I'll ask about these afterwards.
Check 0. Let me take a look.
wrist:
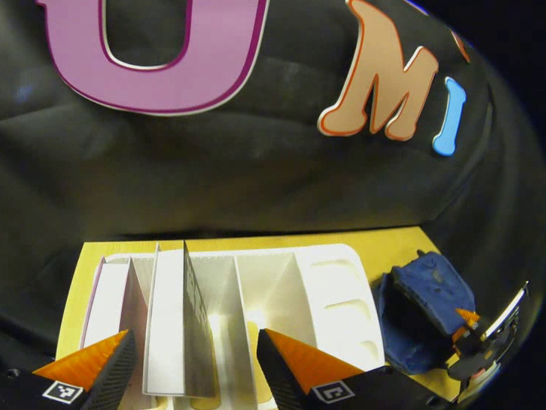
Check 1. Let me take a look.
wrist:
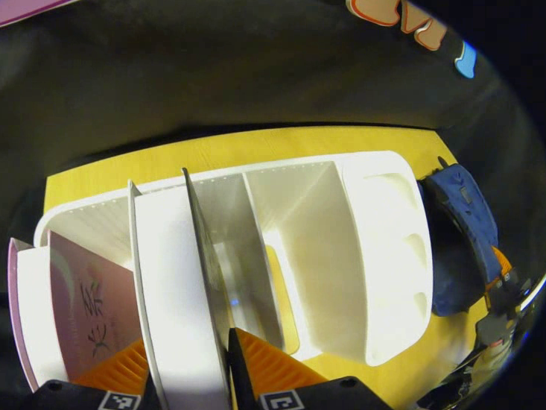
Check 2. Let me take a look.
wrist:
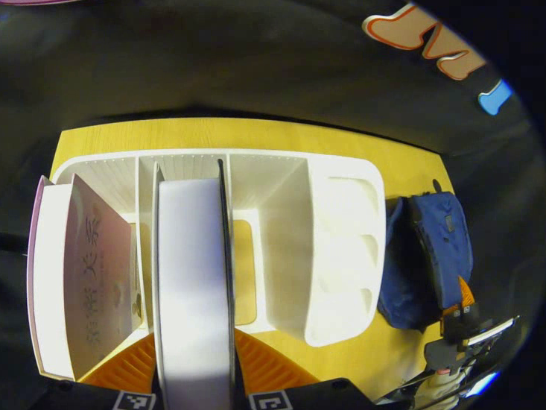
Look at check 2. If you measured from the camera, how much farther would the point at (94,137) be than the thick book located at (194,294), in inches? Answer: 10.0
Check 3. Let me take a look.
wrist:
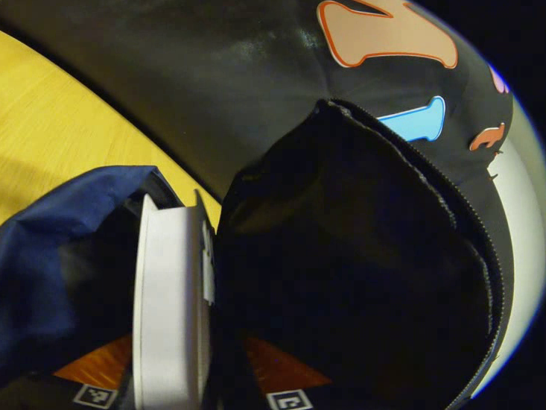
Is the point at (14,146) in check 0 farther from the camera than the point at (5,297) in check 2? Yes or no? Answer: no
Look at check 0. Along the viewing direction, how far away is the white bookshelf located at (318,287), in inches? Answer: 11.1
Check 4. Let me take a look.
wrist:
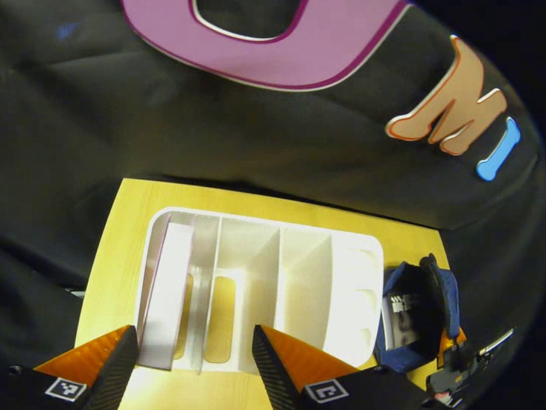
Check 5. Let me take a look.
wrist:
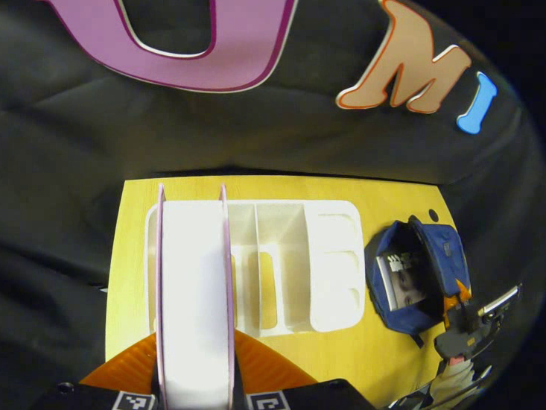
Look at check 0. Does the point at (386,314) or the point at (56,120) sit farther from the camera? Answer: point at (386,314)
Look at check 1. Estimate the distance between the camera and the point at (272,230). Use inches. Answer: 13.7
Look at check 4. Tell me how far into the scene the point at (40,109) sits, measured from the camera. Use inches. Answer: 6.9
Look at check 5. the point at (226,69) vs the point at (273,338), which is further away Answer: point at (273,338)
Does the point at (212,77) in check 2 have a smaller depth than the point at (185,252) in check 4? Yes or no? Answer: no
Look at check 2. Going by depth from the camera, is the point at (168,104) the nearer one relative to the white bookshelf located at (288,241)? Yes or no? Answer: no
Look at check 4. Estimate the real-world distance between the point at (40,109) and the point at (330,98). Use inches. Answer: 15.3
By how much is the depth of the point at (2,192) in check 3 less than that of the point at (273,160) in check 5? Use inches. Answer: 18.3
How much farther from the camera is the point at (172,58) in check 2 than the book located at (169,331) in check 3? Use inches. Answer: 5.8
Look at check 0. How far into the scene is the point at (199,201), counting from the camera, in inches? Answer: 16.1
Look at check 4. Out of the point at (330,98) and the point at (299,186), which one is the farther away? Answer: point at (299,186)
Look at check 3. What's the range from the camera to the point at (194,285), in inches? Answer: 3.3
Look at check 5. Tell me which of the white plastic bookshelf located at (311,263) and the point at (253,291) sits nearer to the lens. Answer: white plastic bookshelf located at (311,263)
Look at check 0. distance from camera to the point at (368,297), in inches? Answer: 11.2
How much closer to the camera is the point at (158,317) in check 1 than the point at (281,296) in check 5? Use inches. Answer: 15.7
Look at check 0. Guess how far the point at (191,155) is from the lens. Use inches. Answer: 12.5
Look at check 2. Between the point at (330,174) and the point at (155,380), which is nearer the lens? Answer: point at (155,380)
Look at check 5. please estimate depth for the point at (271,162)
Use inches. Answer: 22.2
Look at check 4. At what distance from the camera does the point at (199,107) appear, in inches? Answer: 11.5
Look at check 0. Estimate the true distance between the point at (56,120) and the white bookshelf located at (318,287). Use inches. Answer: 15.7
